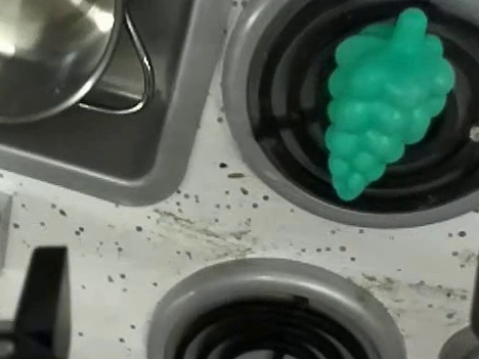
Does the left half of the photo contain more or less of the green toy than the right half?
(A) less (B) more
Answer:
(A)
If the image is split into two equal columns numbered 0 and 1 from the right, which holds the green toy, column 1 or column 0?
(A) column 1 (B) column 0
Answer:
(B)
